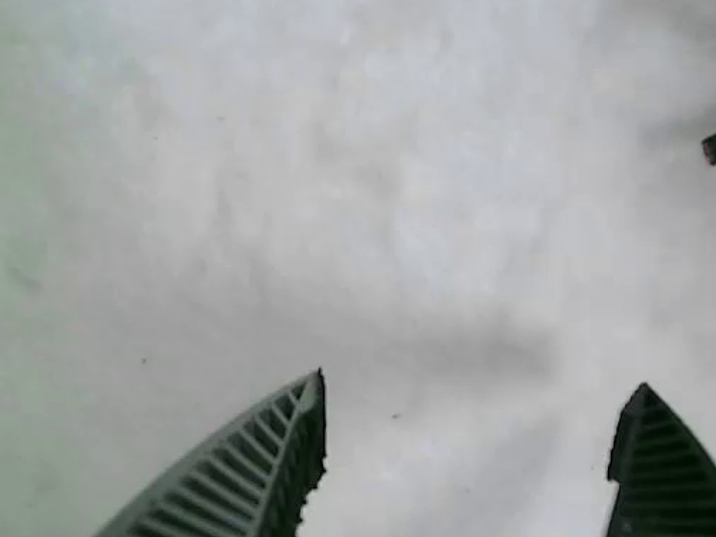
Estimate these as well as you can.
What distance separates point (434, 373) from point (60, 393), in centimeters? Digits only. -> 8.2
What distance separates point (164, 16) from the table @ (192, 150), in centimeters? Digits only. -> 2.6
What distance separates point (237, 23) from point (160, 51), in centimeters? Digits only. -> 1.7
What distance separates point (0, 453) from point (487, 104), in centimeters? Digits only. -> 13.1
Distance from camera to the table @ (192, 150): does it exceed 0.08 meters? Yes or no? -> yes
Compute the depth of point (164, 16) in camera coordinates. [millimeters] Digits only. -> 128
